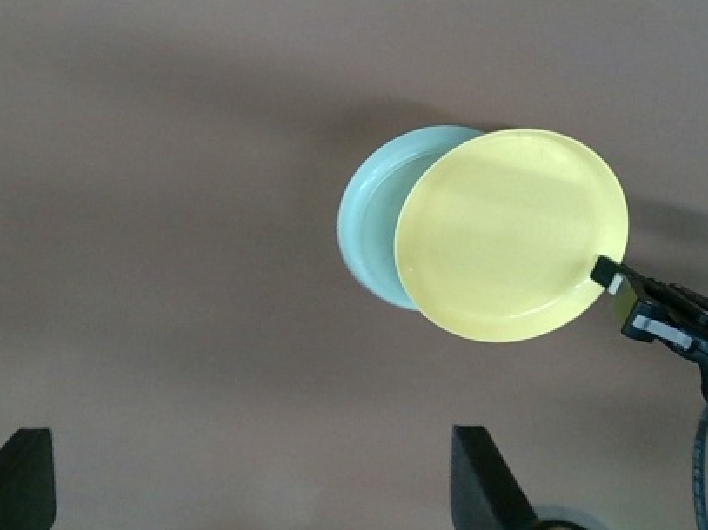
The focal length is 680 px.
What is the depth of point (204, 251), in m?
0.61
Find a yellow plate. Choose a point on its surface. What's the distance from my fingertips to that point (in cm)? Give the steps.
Where the fingertips would meet: at (251, 441), depth: about 16.4 cm
Yellow plate: at (507, 223), depth: about 53.7 cm
Forward = object depth - fingertip depth = 53.7 - 16.4 = 37.3 cm
Right of the fingertips: about 18.0 cm
Down from the fingertips: about -3.3 cm
Straight-line distance = sqrt(forward^2 + right^2 + down^2) = sqrt(37.3^2 + 18.0^2 + (-3.3)^2) = 41.5 cm
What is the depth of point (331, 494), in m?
0.73
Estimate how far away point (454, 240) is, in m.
0.54
